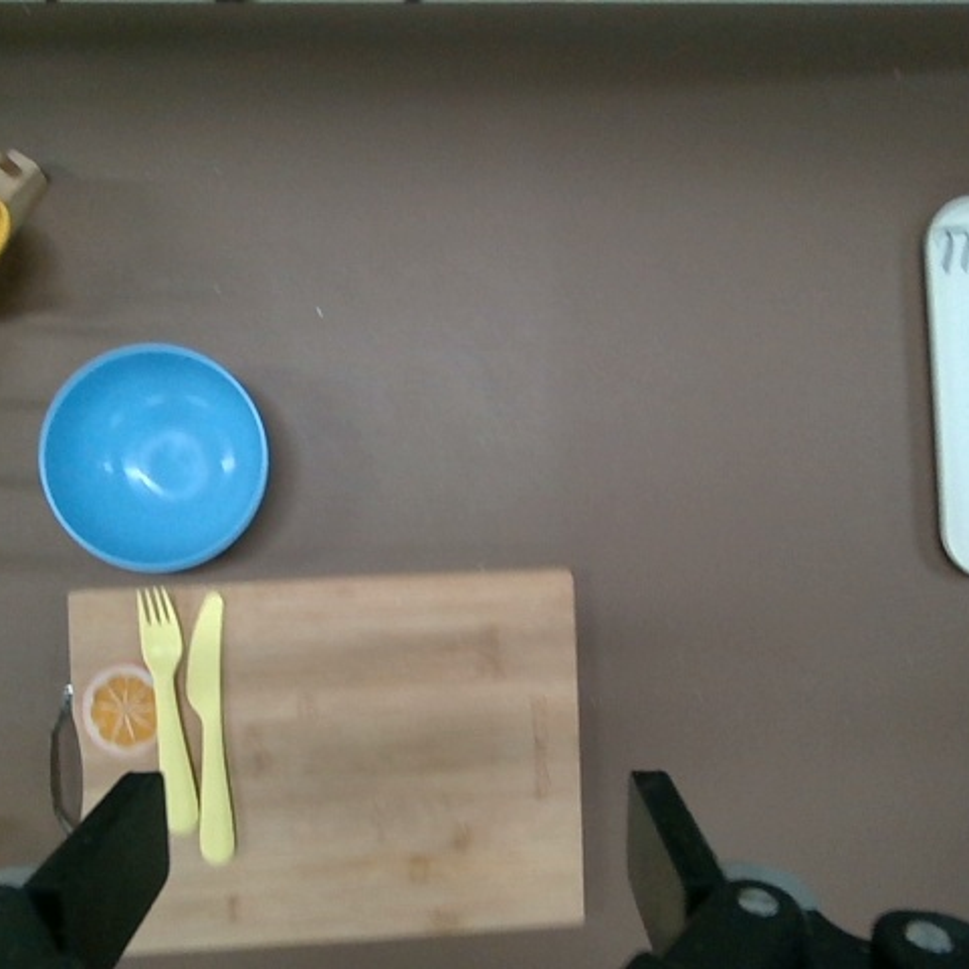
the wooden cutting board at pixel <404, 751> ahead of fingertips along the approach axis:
33.5 cm.
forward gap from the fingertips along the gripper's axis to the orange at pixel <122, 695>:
32.8 cm.
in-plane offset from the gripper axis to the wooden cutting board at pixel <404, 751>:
Left 1.9 cm, down 13.7 cm.
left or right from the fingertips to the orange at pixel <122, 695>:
Left.
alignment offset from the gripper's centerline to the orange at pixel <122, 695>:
Left 20.0 cm, down 9.7 cm.
